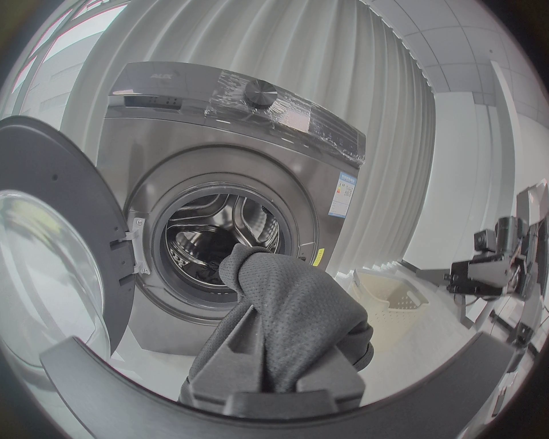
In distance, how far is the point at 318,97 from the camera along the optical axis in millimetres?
634

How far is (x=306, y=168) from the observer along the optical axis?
29.6 cm

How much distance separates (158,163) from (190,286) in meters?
0.304

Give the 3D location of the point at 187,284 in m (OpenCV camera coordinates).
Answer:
(-0.226, 0.170, 0.332)

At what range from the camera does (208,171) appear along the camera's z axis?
0.247 m

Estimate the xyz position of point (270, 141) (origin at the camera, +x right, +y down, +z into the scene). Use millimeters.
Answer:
(-6, -143, 254)

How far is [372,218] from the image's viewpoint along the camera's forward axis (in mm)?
1117

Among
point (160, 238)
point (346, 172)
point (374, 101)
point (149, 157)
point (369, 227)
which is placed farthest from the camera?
point (369, 227)

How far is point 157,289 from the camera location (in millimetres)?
278

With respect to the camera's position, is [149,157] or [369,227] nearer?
[149,157]

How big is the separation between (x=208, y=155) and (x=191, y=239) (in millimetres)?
431

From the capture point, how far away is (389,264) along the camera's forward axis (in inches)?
63.60

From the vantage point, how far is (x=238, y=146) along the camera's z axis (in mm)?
243

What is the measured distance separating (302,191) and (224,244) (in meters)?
0.403

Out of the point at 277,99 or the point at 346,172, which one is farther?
the point at 346,172

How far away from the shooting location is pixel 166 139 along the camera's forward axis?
0.199 metres

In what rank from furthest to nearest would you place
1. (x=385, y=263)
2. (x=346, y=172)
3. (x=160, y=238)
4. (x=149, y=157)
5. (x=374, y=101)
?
1. (x=385, y=263)
2. (x=374, y=101)
3. (x=346, y=172)
4. (x=160, y=238)
5. (x=149, y=157)

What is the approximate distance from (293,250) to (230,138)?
0.280 metres

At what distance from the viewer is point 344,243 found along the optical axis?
1.067 metres

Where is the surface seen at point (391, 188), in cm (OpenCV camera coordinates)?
(103.6, -27.5, 108.8)

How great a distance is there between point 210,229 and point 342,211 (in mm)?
476

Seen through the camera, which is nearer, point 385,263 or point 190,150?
point 190,150

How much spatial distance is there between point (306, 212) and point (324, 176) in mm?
92
